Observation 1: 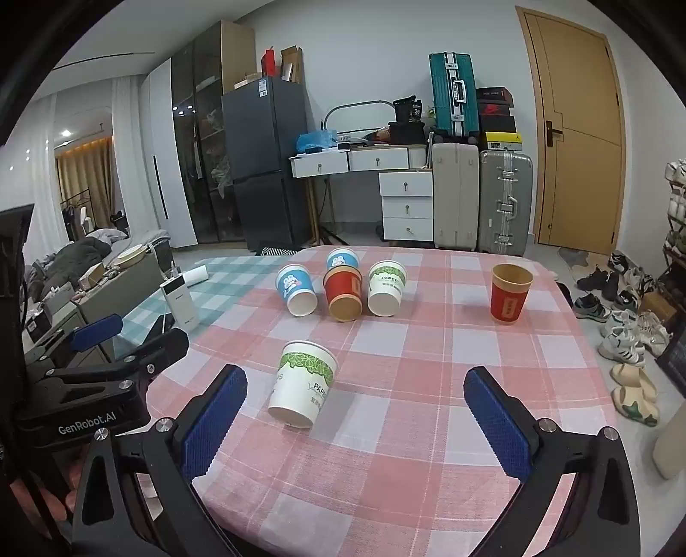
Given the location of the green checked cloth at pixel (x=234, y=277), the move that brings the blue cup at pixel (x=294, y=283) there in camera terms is 32.7 cm left, 4.6 cm up and 42.2 cm forward.
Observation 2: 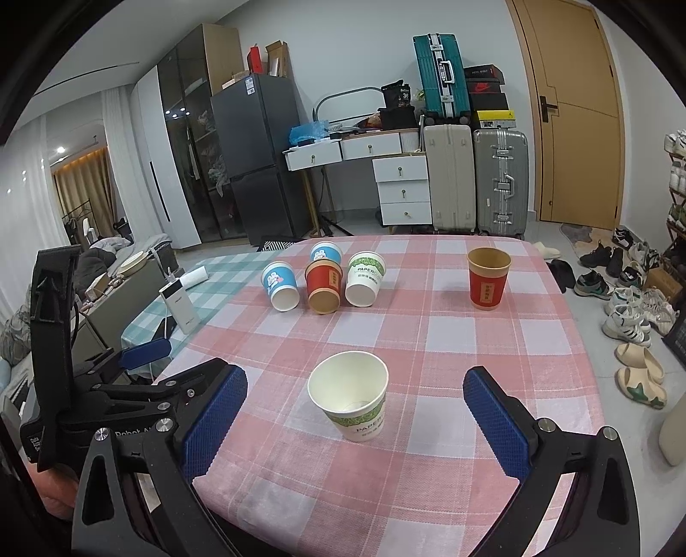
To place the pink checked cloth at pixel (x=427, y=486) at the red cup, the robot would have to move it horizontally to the left in the image.
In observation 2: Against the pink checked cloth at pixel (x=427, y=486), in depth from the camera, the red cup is farther.
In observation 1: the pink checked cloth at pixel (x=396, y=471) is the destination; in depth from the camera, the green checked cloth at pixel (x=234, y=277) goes closer
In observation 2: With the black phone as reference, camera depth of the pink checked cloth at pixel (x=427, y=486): closer.
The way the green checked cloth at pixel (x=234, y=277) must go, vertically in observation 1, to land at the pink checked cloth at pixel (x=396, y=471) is down.
